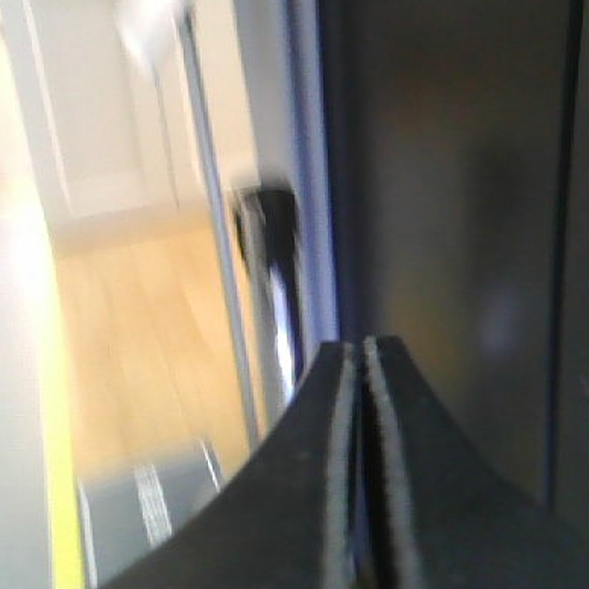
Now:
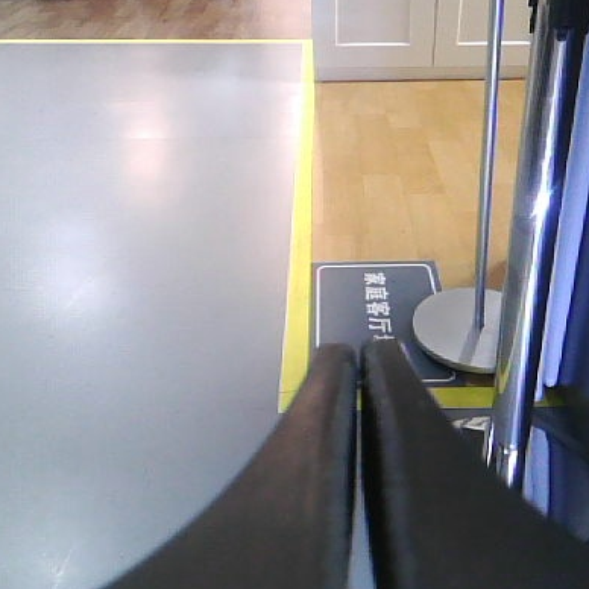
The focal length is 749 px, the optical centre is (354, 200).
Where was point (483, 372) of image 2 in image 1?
hidden
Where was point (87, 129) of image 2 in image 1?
out of view
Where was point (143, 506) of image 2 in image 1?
out of view
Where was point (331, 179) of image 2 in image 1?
[85, 372]
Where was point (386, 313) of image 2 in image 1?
[167, 527]
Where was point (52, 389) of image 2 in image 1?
out of view
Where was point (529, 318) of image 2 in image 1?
hidden
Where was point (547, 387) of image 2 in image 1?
hidden
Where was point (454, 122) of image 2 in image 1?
[208, 274]
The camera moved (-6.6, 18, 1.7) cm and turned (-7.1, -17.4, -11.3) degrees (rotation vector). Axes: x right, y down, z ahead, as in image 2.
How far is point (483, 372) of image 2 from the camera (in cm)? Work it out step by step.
Match in image 1: hidden, so can't triangulate
Depth ≈ 145.2 cm
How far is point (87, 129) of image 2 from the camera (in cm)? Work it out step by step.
Match in image 1: out of view, so can't triangulate
Depth ≈ 261.4 cm
